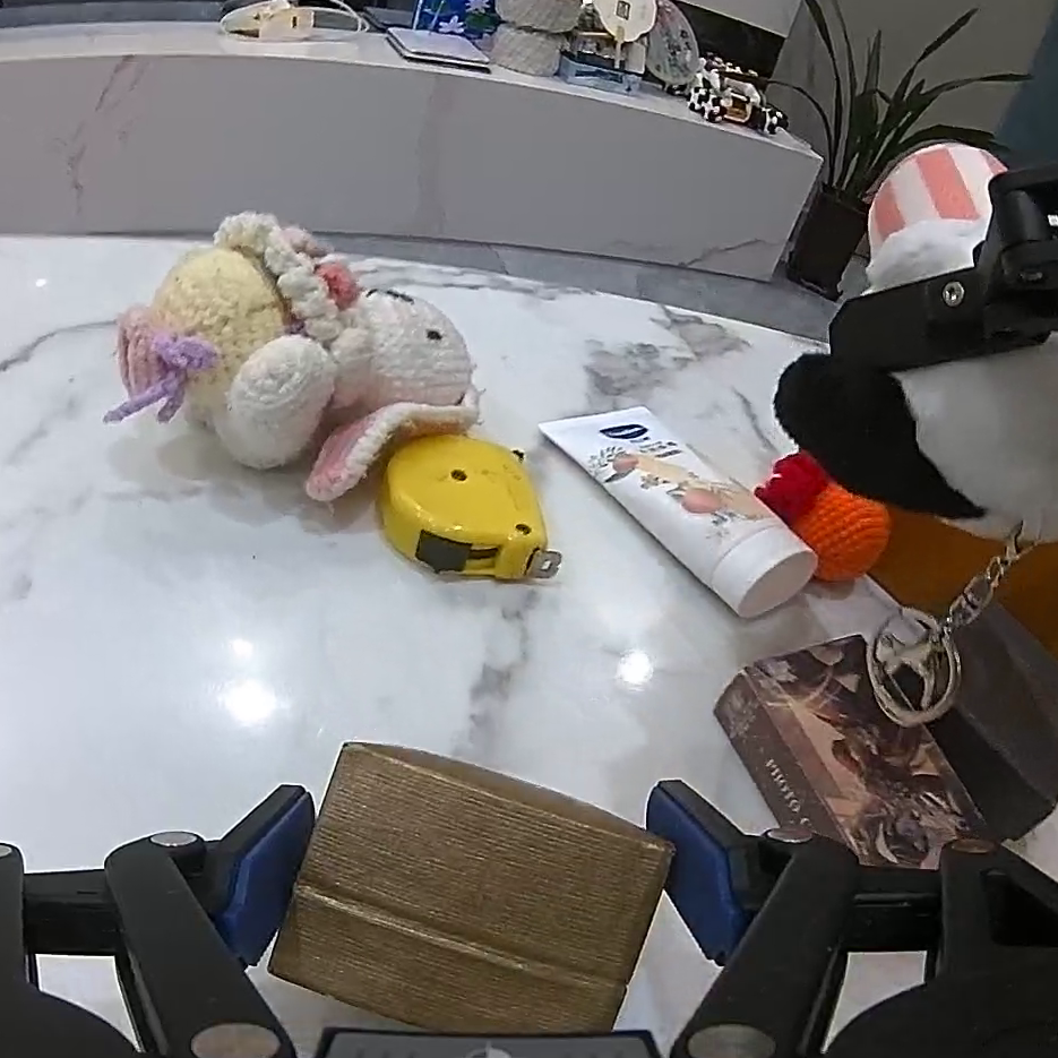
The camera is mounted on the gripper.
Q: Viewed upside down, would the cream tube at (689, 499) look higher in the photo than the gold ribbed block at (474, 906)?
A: no
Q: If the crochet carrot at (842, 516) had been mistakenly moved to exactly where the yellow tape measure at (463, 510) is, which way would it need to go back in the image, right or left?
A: right
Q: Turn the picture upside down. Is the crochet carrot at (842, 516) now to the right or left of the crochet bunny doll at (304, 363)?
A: left
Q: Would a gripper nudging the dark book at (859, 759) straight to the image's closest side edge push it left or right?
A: right
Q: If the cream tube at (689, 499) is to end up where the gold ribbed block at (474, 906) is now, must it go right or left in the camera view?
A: left
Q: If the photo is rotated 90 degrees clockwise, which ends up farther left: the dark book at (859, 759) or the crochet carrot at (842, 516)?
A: the dark book
